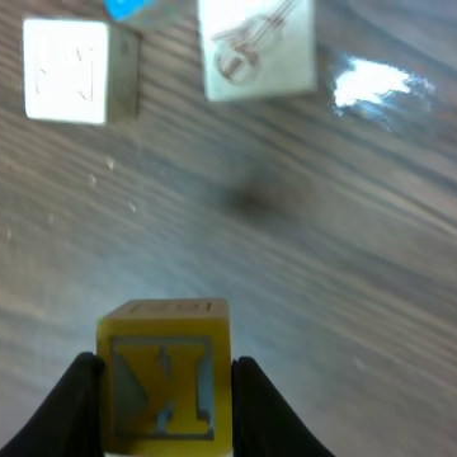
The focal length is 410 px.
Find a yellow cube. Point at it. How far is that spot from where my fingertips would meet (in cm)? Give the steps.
Where the fingertips would meet: at (179, 378), depth: about 9.5 cm
Yellow cube: at (164, 373), depth: about 8.3 cm
Ahead = object depth - fingertip depth = 8.3 - 9.5 = -1.2 cm
Right of the fingertips: about -0.3 cm
Down from the fingertips: about -0.5 cm
Total distance = sqrt(ahead^2 + right^2 + down^2) = sqrt((-1.2)^2 + (-0.3)^2 + (-0.5)^2) = 1.3 cm
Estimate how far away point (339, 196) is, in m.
0.15
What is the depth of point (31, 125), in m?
0.17
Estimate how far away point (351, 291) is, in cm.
15.7
